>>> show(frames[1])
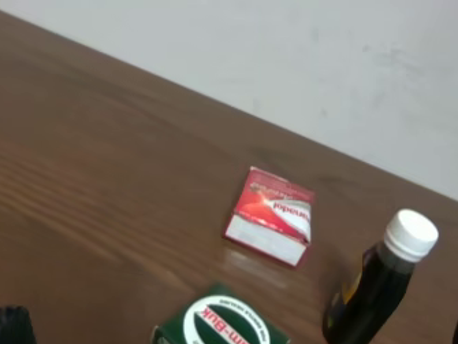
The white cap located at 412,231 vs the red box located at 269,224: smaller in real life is the white cap.
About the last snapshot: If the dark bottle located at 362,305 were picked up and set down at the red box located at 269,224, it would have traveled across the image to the left.
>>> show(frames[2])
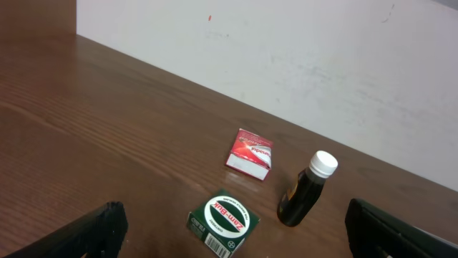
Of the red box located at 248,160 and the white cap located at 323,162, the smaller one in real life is the white cap.
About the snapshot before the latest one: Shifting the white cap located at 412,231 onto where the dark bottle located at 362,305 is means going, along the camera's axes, 0.024 meters left, 0.054 meters down and 0.024 meters forward.
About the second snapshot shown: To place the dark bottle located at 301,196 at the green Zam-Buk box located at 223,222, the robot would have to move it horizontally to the left in the image.
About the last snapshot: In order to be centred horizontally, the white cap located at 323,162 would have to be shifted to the left.
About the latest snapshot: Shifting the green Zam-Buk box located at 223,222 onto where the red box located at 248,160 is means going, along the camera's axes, 0.036 meters right, 0.055 meters up and 0.109 meters forward.
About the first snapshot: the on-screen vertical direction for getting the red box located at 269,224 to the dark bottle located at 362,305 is down
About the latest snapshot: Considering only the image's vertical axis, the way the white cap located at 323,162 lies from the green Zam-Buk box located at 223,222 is up.
